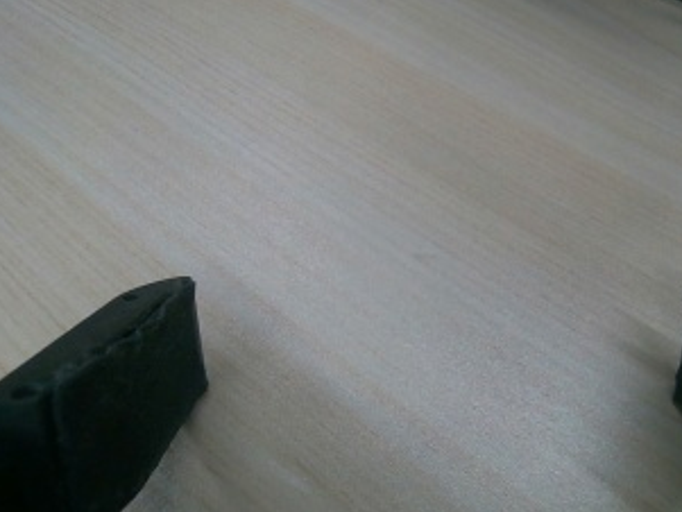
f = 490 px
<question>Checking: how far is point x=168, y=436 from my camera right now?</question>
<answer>Roughly 3.1 in</answer>
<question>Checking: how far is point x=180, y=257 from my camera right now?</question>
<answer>Roughly 4.5 in</answer>
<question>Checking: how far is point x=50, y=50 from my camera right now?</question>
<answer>Roughly 5.9 in</answer>
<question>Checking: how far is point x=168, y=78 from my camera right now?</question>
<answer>Roughly 5.6 in</answer>
